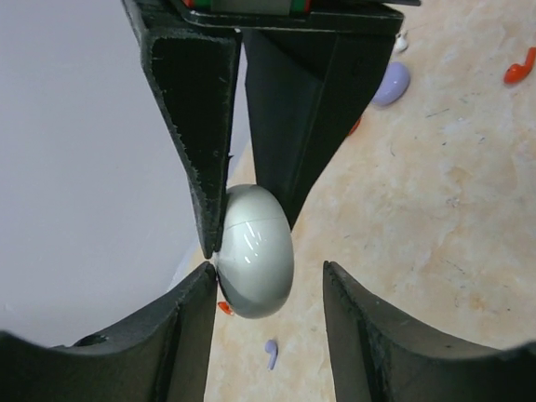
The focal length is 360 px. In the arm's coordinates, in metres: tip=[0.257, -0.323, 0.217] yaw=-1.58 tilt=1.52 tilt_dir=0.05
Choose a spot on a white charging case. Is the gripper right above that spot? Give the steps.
White charging case: at (257, 249)
Spot straight below the gripper: (492, 358)
Error right in the picture ≈ 0.021 m, ignoring height (the point only appears left of the landing spot because of the viewpoint)
Error up in the picture ≈ -0.010 m, ignoring height (the point only appears above the landing spot because of the viewpoint)
Picture right, in the arm's axes = (cos(yaw), sin(yaw)) = (cos(-1.58), sin(-1.58)) = (-0.009, -1.000)
Picture up, in the arm's axes = (-sin(yaw), cos(yaw)) = (1.000, -0.009)
Move = error right · picture right + error up · picture up = 0.021 · (-0.009, -1.000) + (-0.010) · (1.000, -0.009) = (-0.010, -0.021) m
New position = tip + move = (0.257, -0.323) + (-0.010, -0.021) = (0.247, -0.344) m
Distance to move = √((-0.010)² + (-0.021)²) = 0.023 m
Lined up (within 0.02 m)? 0.023 ≥ 0.02, so no
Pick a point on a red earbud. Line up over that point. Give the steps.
Red earbud: at (520, 69)
Spot straight below the gripper: (492, 358)
Error right in the picture ≈ 0.103 m
Error up in the picture ≈ 0.206 m
Picture right, in the arm's axes = (cos(yaw), sin(yaw)) = (cos(-1.58), sin(-1.58)) = (-0.009, -1.000)
Picture up, in the arm's axes = (-sin(yaw), cos(yaw)) = (1.000, -0.009)
Move = error right · picture right + error up · picture up = 0.103 · (-0.009, -1.000) + 0.206 · (1.000, -0.009) = (0.205, -0.105) m
New position = tip + move = (0.257, -0.323) + (0.205, -0.105) = (0.462, -0.428) m
Distance to move = √(0.205² + (-0.105)²) = 0.230 m
Lined up before the move (within 0.02 m)? 0.230 ≥ 0.02, so no
